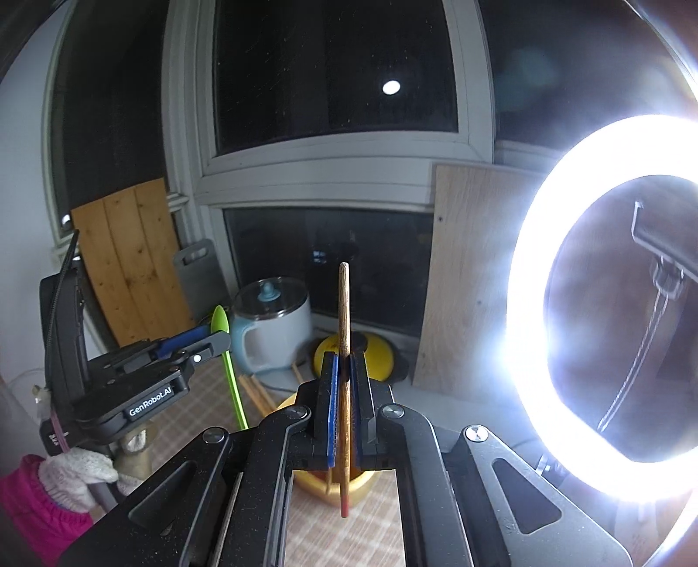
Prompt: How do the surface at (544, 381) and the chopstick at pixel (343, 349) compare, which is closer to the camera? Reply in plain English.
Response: Of the surface at (544, 381) and the chopstick at pixel (343, 349), the camera is closer to the chopstick at pixel (343, 349).

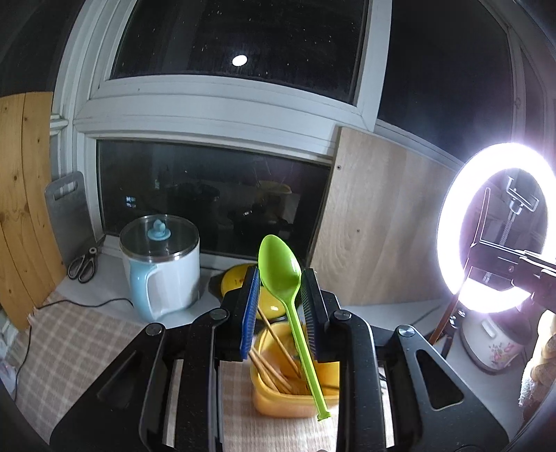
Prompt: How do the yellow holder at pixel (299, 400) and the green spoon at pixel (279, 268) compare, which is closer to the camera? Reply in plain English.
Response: Of the yellow holder at pixel (299, 400) and the green spoon at pixel (279, 268), the camera is closer to the green spoon.

